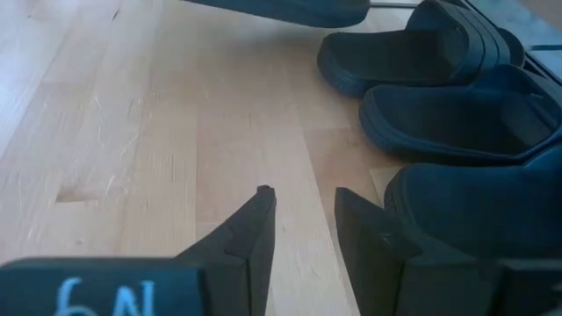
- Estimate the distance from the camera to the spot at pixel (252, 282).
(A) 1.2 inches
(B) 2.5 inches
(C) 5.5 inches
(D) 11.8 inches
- (B) 2.5 inches
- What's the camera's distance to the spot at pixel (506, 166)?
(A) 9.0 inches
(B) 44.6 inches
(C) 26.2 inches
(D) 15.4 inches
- (A) 9.0 inches
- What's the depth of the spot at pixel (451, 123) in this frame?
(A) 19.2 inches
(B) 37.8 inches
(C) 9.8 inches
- (C) 9.8 inches
